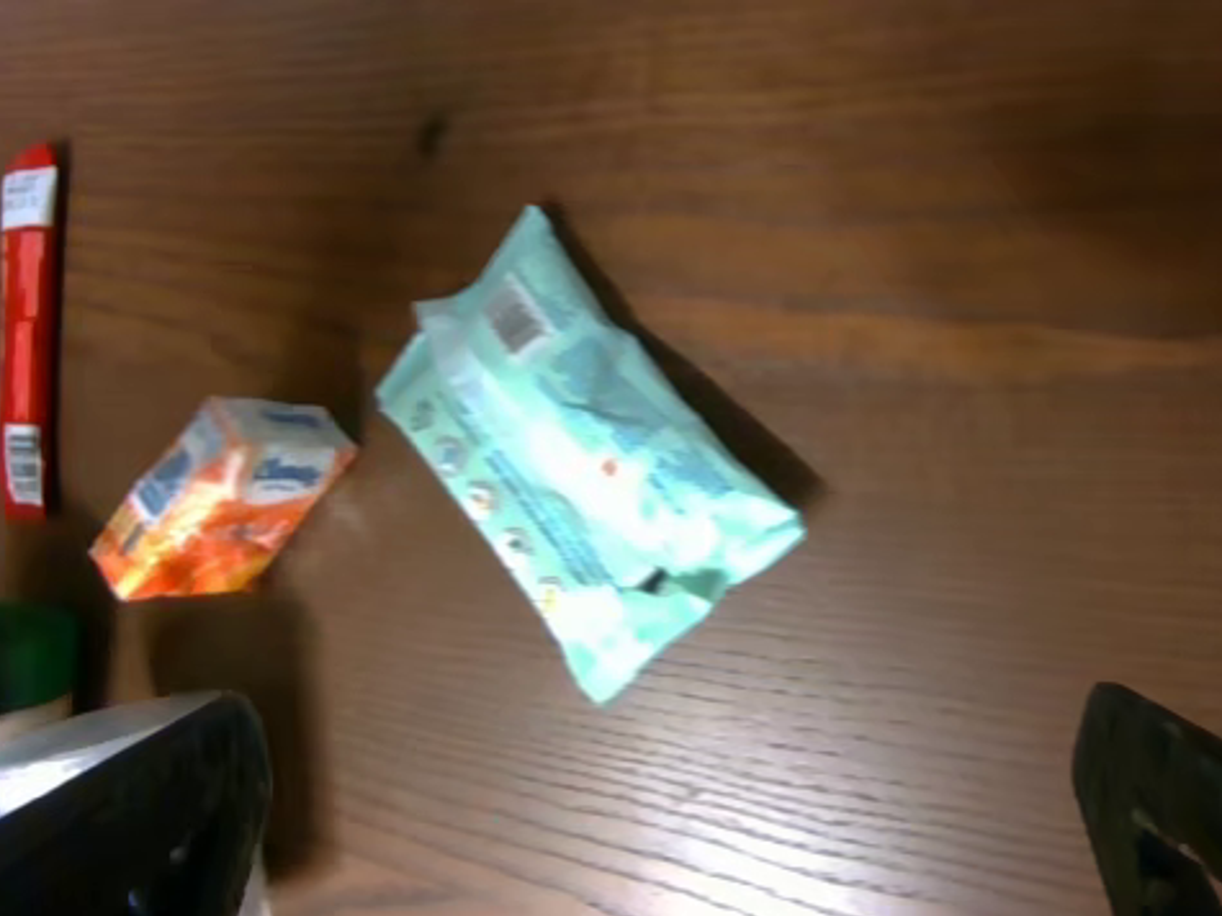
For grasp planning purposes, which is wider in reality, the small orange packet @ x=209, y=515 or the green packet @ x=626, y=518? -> the green packet
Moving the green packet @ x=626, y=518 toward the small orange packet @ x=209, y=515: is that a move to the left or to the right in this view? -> left
